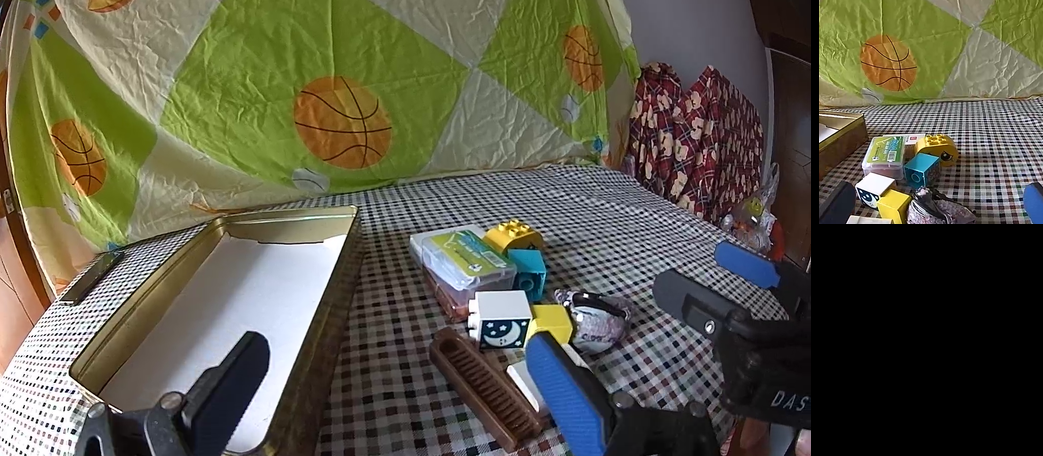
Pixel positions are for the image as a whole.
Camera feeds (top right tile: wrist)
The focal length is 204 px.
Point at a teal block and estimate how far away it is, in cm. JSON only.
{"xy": [922, 170], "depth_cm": 23.8}
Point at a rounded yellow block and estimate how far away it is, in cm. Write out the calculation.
Location: (938, 147)
Opposite edges: (918, 139), (958, 156)
Span in the image = sqrt((958 - 918)**2 + (156 - 139)**2) = 43 px
Actual span ~ 6.3 cm
Distance from the camera = focal length * actual span / span in the image = 204 * 6.3 / 43 = 29.9 cm
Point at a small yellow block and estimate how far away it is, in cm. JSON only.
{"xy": [894, 206], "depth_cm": 18.5}
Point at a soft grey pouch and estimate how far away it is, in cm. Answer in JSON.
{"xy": [940, 216], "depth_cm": 17.0}
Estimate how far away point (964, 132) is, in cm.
39.5
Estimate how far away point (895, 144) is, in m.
0.279
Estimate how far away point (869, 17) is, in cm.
46.0
